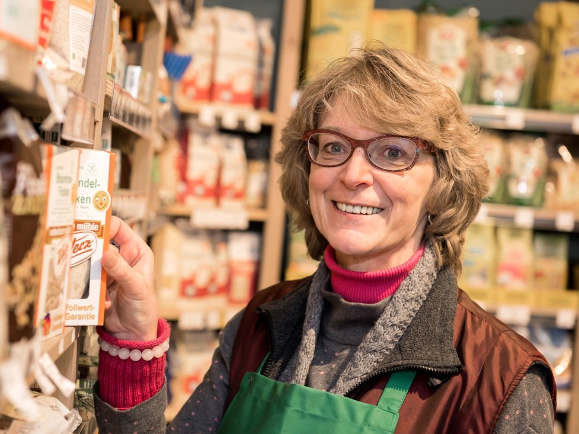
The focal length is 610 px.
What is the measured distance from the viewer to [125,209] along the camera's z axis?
1640 mm

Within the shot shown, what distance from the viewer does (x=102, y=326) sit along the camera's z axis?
49.4 inches

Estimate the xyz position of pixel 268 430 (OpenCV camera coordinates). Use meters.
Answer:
(-0.05, 0.47, 1.33)

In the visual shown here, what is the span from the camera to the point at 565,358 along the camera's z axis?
3.17m

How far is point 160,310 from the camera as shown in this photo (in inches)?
109

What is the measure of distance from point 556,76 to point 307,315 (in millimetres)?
2216

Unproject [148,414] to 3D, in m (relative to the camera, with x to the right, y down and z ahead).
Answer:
(-0.31, 0.43, 1.32)

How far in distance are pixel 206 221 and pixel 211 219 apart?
1.0 inches

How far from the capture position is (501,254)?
3.13 metres

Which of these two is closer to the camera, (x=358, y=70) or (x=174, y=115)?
(x=358, y=70)

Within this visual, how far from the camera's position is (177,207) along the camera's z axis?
294 cm

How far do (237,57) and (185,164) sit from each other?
23.5 inches

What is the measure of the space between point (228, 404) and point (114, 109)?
773 mm

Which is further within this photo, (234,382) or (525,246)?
(525,246)

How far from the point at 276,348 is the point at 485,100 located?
2.12 m

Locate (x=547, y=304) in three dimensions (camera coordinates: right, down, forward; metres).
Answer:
(1.30, 0.44, 3.07)

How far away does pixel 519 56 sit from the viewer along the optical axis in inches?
121

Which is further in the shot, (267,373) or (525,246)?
(525,246)

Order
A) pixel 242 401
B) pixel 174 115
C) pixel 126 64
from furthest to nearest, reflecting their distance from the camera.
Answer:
1. pixel 174 115
2. pixel 126 64
3. pixel 242 401

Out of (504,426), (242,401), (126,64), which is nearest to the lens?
(504,426)

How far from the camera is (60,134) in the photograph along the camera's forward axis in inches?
40.0

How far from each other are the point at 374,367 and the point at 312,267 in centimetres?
176

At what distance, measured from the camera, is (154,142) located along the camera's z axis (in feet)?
7.20
